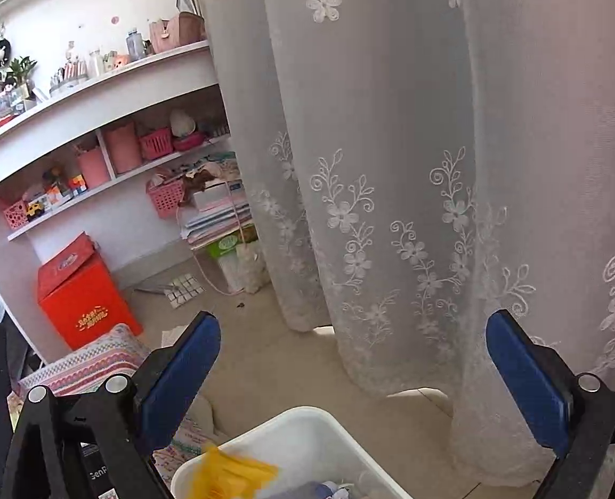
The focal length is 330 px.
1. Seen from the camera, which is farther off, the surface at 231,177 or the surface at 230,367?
The surface at 231,177
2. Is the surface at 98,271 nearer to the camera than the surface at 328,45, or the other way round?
The surface at 328,45
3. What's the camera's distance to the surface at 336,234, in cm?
Roughly 41.9 cm
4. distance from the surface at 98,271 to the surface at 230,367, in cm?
Roughly 47.6 cm
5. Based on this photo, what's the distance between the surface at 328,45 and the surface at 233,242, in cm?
Roughly 71.6 cm
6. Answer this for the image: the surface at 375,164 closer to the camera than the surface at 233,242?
Yes
